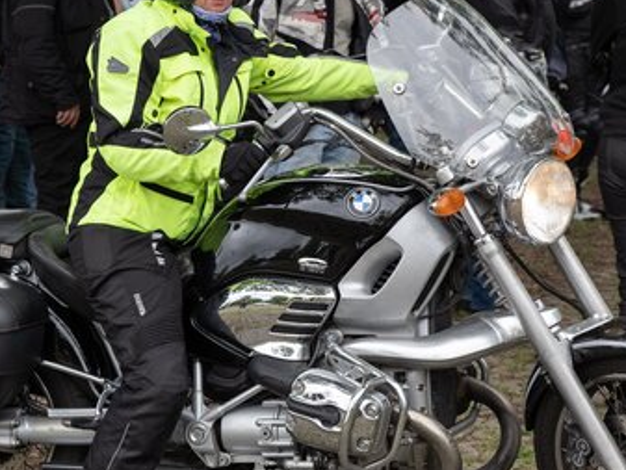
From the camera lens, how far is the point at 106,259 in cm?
497

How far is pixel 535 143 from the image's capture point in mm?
4713

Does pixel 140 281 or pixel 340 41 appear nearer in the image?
pixel 140 281

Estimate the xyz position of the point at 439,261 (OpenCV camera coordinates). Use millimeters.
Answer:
(344, 71, 4761)

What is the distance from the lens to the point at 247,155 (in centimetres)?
456

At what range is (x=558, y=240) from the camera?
186 inches

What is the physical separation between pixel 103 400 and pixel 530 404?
126 cm

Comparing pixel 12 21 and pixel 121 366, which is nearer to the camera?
pixel 121 366

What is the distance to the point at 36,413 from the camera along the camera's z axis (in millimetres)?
5356

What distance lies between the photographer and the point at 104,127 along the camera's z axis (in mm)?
4910

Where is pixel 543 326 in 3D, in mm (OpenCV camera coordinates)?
(619, 245, 4692)

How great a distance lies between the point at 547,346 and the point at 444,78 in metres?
0.78

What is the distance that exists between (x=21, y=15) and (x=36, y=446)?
12.3 feet

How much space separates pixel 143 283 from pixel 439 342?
2.79 ft

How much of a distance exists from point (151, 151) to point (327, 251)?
56 centimetres

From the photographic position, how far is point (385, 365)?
4.81m

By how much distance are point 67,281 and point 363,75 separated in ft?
3.45

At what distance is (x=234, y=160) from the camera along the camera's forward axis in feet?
14.9

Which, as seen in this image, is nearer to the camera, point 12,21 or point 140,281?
point 140,281

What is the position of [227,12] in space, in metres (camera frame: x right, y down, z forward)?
(-0.24, -0.64, 5.03)

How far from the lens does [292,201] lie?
4909 mm
